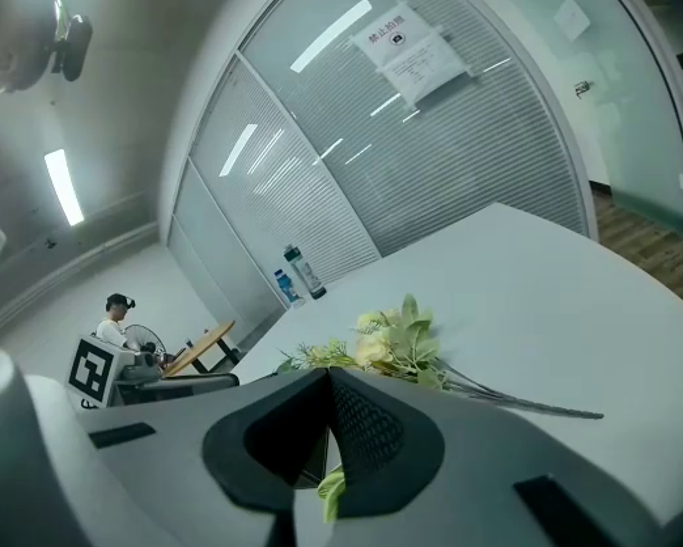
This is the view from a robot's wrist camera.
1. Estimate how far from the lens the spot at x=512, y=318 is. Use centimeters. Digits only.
22.4
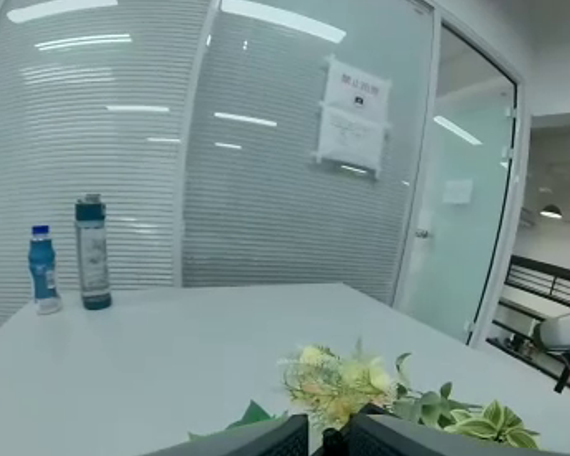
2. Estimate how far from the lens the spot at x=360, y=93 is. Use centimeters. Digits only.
113.9
